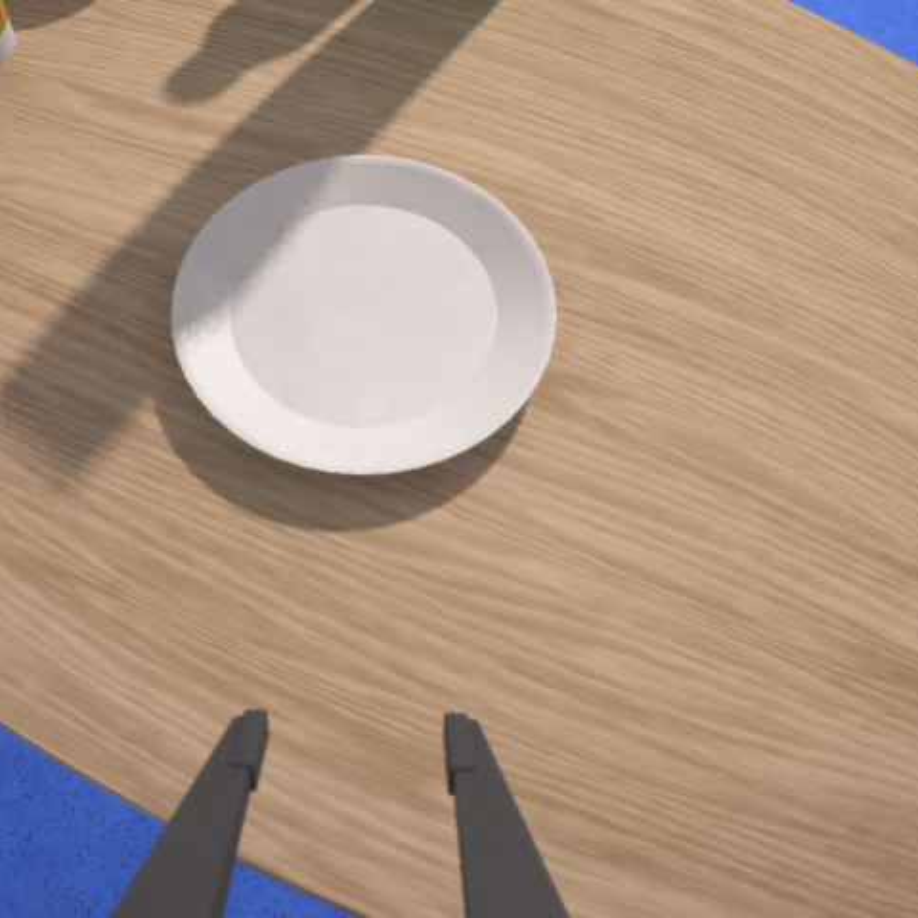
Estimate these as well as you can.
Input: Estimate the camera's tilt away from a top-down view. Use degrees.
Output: 24
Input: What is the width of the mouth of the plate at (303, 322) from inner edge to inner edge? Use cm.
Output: 13
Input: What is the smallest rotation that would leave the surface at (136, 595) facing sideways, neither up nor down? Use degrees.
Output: 90
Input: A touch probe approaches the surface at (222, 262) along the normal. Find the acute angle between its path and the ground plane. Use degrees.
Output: 65
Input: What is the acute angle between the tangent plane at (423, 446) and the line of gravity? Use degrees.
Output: 65
